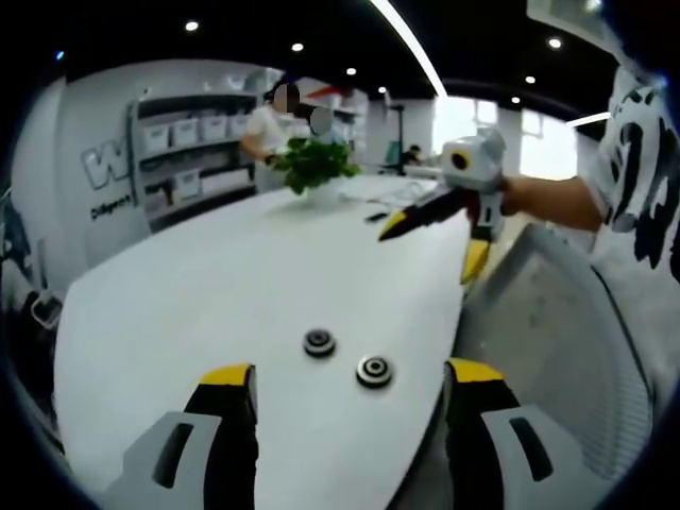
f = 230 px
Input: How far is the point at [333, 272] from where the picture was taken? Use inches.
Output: Maybe 18.6 in.
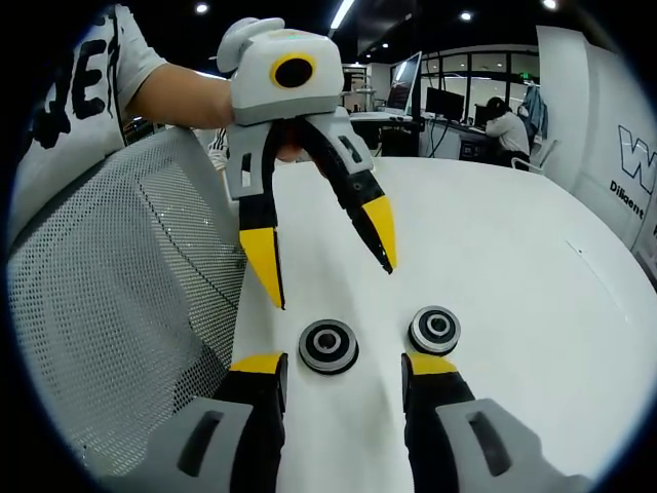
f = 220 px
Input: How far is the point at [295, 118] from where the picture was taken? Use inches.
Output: Maybe 5.4 in.
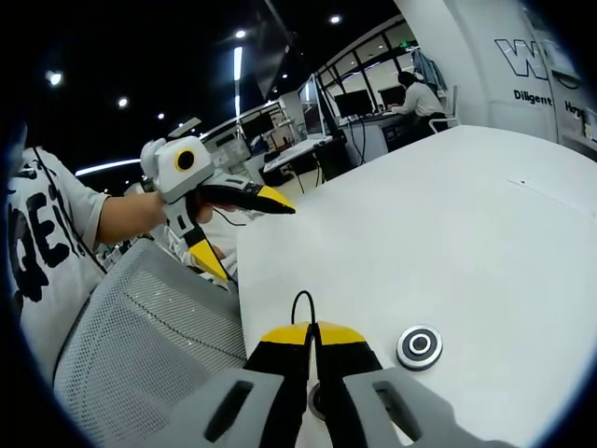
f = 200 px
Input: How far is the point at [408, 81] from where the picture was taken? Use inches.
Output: Maybe 55.5 in.
